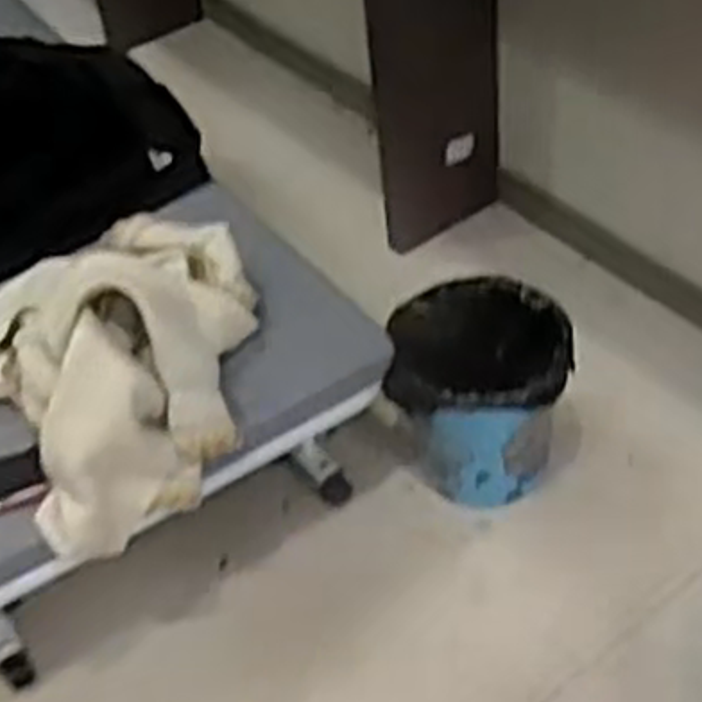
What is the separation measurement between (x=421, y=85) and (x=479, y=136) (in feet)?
0.548

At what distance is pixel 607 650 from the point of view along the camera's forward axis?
1.646 meters

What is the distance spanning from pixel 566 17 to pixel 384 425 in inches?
26.33

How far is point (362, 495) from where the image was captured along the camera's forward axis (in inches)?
72.31

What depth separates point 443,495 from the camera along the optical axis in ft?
5.844

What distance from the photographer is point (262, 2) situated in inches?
104.77

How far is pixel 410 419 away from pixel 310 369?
0.291m

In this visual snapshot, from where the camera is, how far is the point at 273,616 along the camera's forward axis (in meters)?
1.753

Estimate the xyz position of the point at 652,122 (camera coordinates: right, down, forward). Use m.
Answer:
(0.452, -0.341, 1.892)

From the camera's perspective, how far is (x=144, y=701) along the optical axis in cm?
168.0

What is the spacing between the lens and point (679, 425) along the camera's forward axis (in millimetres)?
1824

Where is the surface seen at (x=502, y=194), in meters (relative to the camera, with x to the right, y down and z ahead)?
(0.265, -0.272, 2.227)

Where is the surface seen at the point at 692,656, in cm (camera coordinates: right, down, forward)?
(45.1, 40.4, 165.3)

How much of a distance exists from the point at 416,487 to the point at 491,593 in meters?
0.196

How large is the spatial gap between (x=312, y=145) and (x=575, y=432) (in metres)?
0.909

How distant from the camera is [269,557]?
1793 millimetres

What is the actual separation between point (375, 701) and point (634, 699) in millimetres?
331

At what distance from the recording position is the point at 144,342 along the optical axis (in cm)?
155.6
